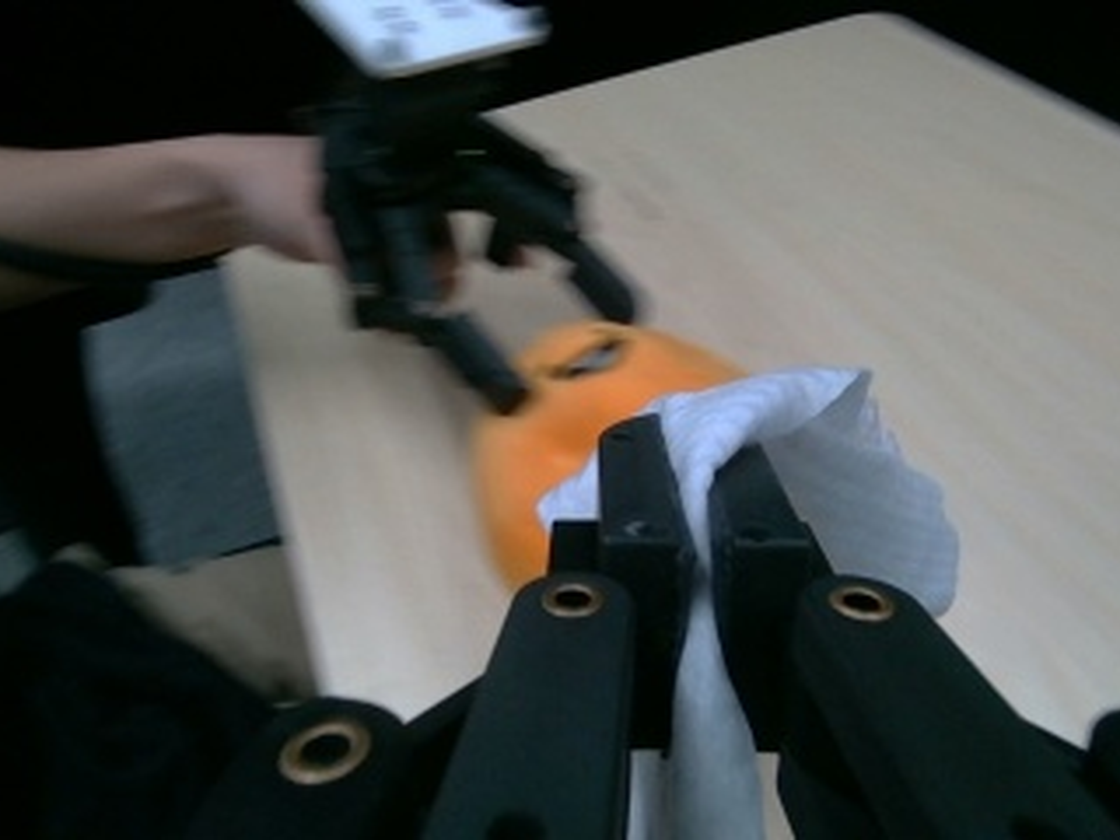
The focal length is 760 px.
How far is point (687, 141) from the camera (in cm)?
55.6
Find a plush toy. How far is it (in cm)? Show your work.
Pixel: (596, 365)
Endpoints: (480, 515), (660, 334)
Size in the image = sqrt((660 - 480)^2 + (515 - 334)^2) = 255 px
Actual size ≈ 8.9 cm
Depth = focal length * actual size / size in the image = 760 * 8.9 / 255 = 26.5 cm
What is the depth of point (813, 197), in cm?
49.8
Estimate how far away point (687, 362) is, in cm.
26.2
